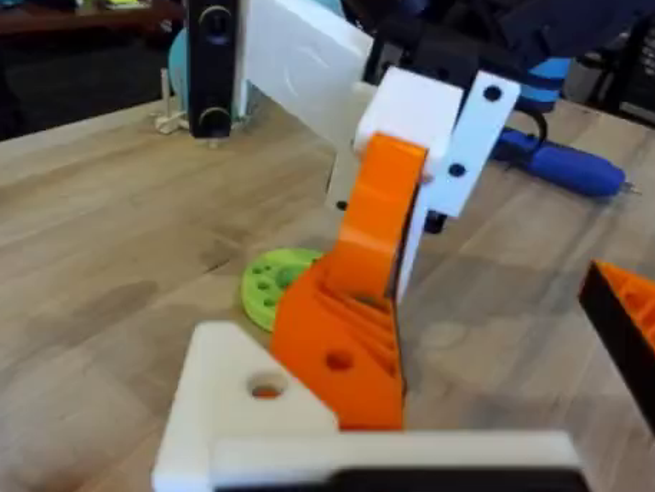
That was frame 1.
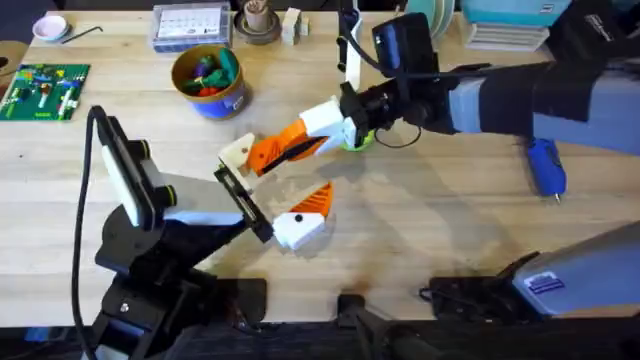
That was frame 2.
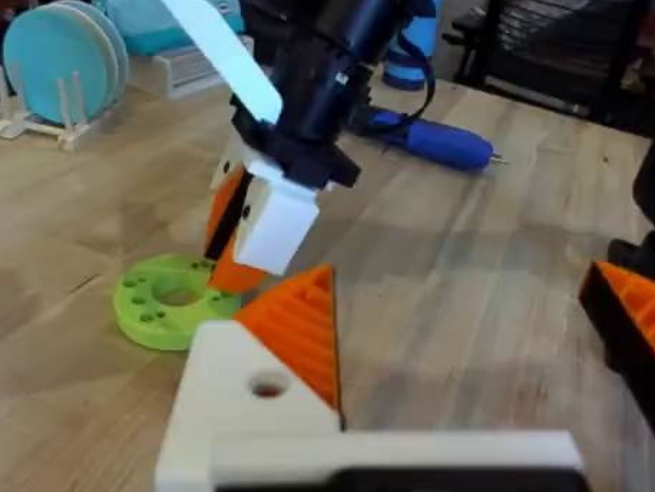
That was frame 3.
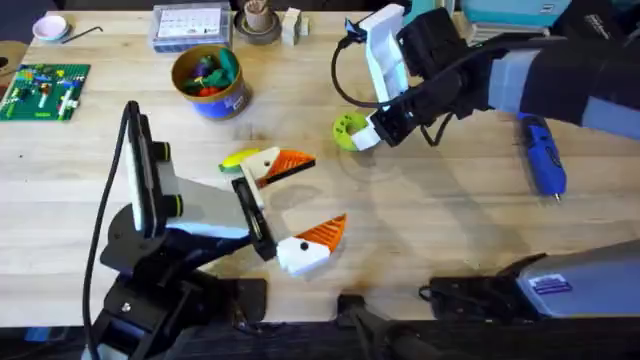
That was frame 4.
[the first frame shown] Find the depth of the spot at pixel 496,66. The camera is 22.2cm from the spot at pixel 496,66.
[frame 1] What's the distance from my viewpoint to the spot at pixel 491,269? Looks like 49.0cm.
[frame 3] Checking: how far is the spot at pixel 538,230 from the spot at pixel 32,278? Just about 48.8cm.
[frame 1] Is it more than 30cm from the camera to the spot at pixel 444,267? yes
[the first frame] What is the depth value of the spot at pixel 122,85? It's 301.9cm away.
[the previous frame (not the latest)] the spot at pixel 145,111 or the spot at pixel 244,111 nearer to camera The spot at pixel 244,111 is the nearer one.
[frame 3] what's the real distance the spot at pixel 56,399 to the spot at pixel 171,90 It comes to 48.8cm.
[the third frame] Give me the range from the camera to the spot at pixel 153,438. Looks like 31.0cm.
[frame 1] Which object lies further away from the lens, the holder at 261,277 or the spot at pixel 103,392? The holder at 261,277 sits farther back.
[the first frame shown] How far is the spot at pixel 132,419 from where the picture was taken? It's about 32.4cm away.
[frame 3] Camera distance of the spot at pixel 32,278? Around 40.4cm.
